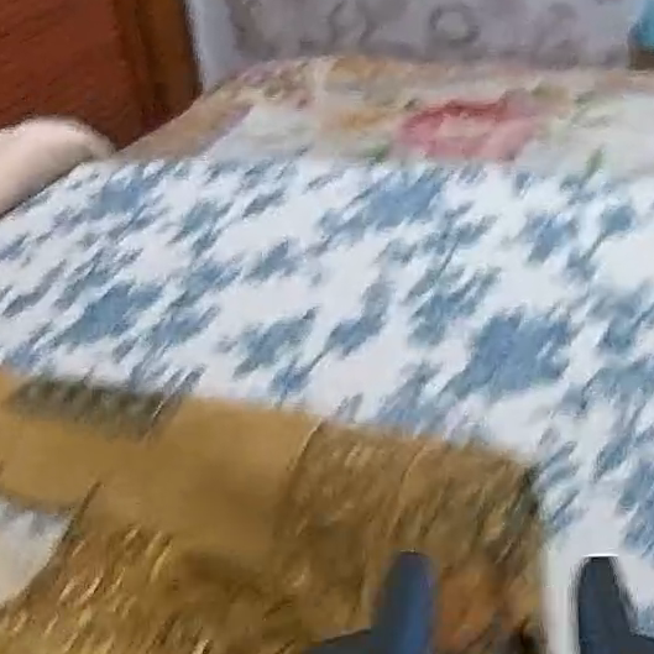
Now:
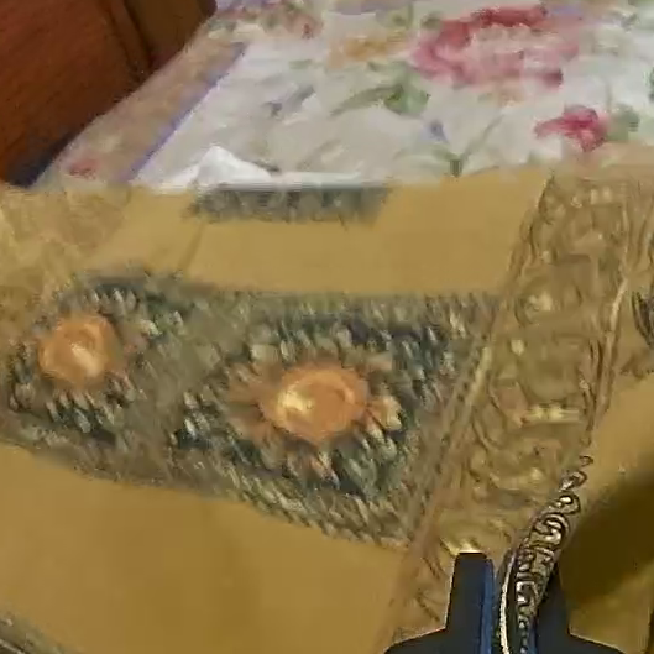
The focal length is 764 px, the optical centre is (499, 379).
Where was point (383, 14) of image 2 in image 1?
[371, 95]
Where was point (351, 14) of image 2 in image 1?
[340, 93]
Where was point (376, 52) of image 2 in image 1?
[365, 124]
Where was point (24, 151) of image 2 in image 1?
hidden
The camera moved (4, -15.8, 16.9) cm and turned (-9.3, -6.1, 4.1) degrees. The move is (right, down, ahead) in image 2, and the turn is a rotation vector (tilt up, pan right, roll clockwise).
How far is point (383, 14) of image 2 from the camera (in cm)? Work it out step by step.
Match in image 1: (371, 95)
Lens distortion: too large to triangulate
Depth by eye: about 121.2 cm
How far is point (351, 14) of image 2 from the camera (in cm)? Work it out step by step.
Match in image 1: (340, 93)
Lens distortion: too large to triangulate
Depth by eye: about 123.0 cm
